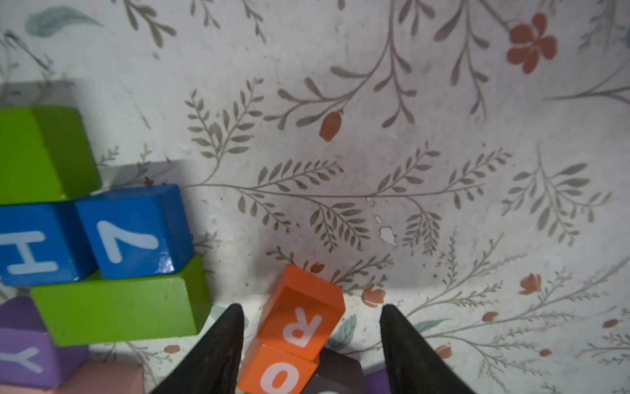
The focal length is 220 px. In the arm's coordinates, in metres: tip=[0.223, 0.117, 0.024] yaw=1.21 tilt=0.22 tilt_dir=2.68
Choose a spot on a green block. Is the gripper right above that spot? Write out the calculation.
Green block: pixel (97, 309)
Where the gripper would land: (313, 320)
Offset right in the image: about -0.087 m
Offset up in the image: about 0.009 m
Image right, in the arm's axes = (cos(yaw), sin(yaw)) = (cos(1.21), sin(1.21)) = (0.353, 0.936)
Image up, in the arm's axes = (-sin(yaw), cos(yaw)) = (-0.936, 0.353)
Move = offset right * image right + offset up * image up = -0.087 * (0.353, 0.936) + 0.009 * (-0.936, 0.353) = (-0.039, -0.078) m
Goal = tip + move = (0.223, 0.117) + (-0.039, -0.078) = (0.184, 0.039) m
Length of the move = sqrt((-0.039)^2 + (-0.078)^2) = 0.087 m
Lined up (within 0.02 m)? 0.087 >= 0.02, so no
